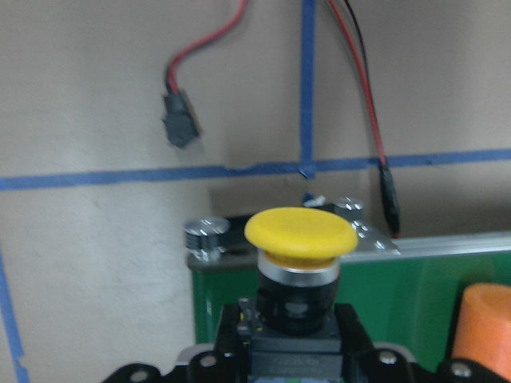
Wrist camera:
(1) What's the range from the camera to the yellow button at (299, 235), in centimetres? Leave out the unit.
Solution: 12.3
